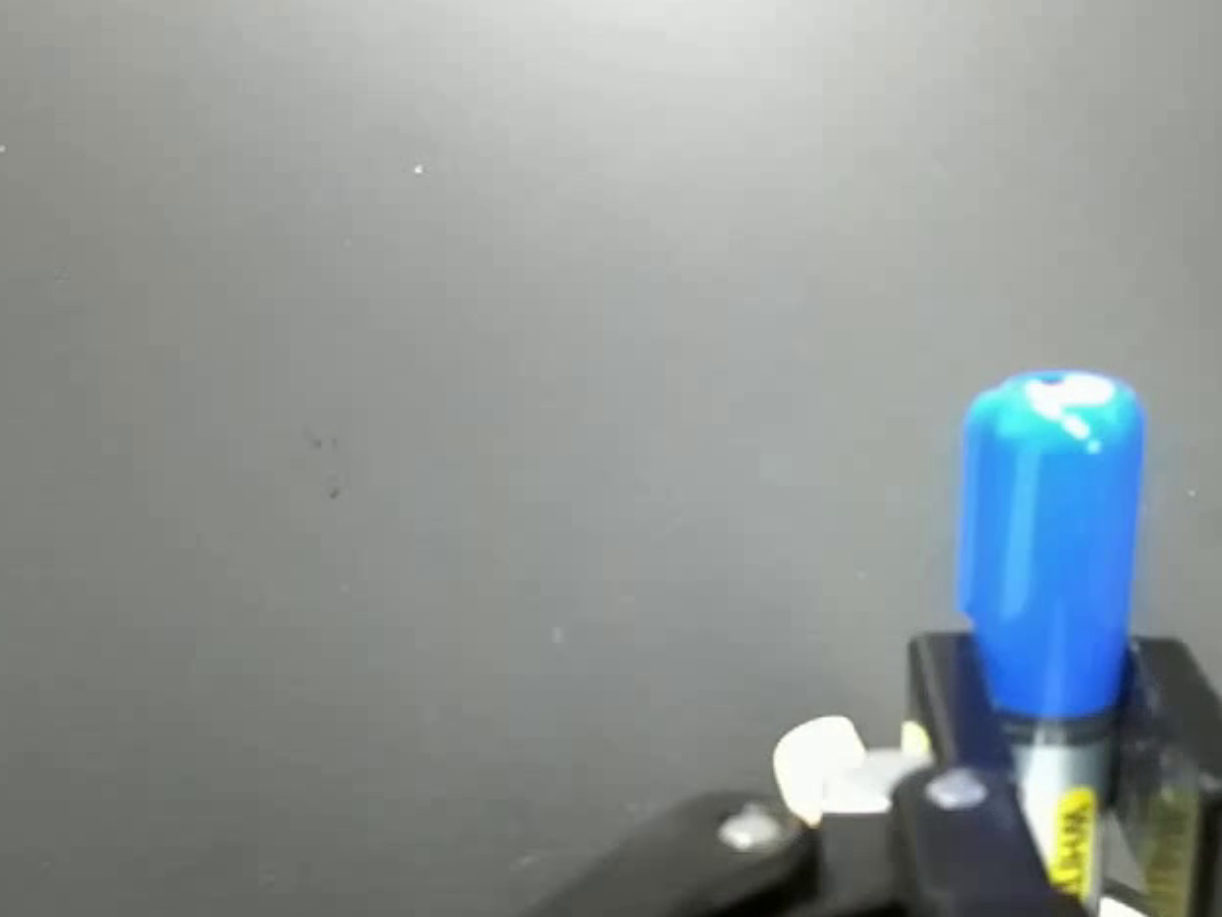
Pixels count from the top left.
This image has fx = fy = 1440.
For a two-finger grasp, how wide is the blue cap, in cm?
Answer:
2 centimetres
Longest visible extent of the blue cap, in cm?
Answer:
4 centimetres
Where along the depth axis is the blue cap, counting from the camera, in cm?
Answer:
16 centimetres
